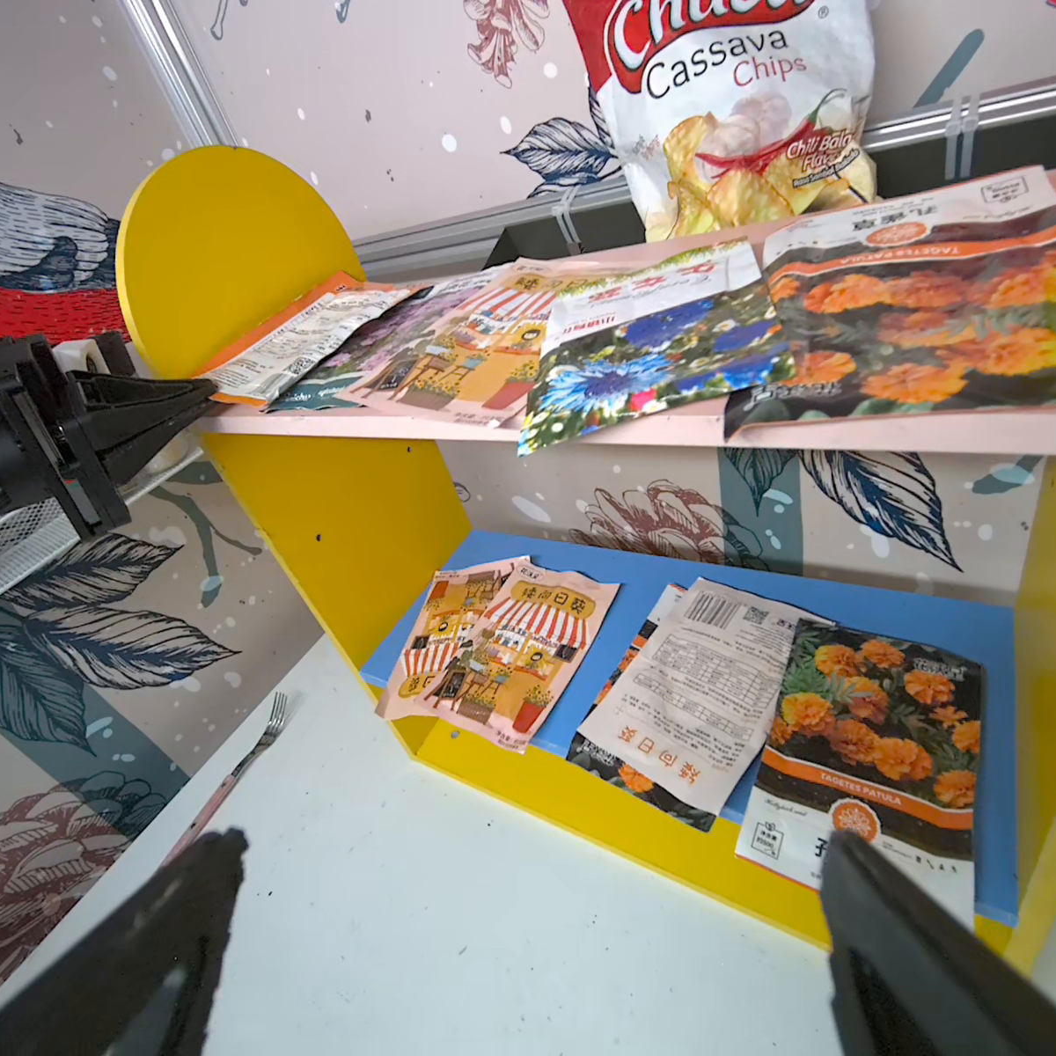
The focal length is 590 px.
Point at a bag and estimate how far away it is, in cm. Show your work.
Pixel: (733, 85)
Endpoints: (605, 120), (864, 117)
Size in pixels = sqrt((864 - 605)^2 + (120 - 117)^2) = 259 px
Physical size: about 15.9 cm
Distance = focal length * physical size / size in pixels = 590 * 15.9 / 259 = 36.2 cm
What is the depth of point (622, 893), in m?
0.485
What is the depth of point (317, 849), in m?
0.601
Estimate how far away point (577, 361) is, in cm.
26.3
